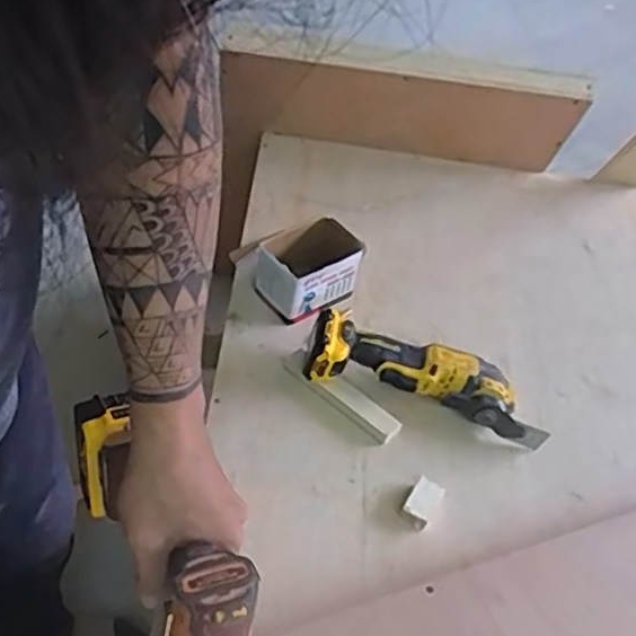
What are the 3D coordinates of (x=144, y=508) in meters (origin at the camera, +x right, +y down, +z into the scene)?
(-0.116, 0.128, 0.466)

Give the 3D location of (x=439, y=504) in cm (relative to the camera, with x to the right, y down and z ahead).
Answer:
(13.6, 22.1, 86.2)

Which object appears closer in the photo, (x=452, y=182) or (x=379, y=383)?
(x=379, y=383)

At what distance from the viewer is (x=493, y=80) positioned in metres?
1.335

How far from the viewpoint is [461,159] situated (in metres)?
1.454

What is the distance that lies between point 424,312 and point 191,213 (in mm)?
710

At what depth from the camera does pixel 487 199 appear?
134.2 cm

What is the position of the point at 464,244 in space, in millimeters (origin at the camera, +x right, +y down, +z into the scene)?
(217, -105, 1237)

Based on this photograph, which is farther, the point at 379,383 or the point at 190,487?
the point at 379,383

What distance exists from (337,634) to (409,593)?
3.47 inches

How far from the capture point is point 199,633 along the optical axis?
1.411 ft

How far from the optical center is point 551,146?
136.5cm

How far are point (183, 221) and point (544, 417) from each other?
703mm

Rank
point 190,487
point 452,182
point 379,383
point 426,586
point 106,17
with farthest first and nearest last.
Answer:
point 452,182
point 379,383
point 426,586
point 190,487
point 106,17

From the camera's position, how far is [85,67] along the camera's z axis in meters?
0.405

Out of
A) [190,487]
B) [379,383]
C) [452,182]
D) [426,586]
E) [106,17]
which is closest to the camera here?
[106,17]

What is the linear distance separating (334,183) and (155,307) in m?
0.874

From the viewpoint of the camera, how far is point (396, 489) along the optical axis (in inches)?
34.79

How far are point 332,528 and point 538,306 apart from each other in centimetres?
52.3

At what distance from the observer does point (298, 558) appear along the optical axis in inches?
30.57

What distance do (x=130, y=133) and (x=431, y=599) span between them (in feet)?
1.790

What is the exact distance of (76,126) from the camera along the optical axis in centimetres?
41.9
